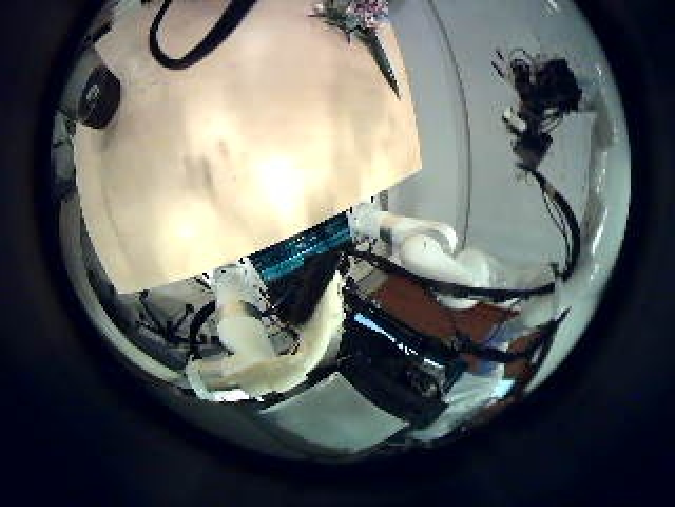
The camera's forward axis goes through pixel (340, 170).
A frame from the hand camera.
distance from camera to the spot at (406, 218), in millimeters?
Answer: Roughly 421 mm
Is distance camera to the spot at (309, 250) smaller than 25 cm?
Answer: No
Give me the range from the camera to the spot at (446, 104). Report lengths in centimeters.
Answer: Roughly 88.9 cm
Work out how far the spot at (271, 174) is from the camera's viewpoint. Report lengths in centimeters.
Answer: Roughly 33.6 cm
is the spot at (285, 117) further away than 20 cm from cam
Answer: Yes
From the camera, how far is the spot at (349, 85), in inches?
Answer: Roughly 17.6 in
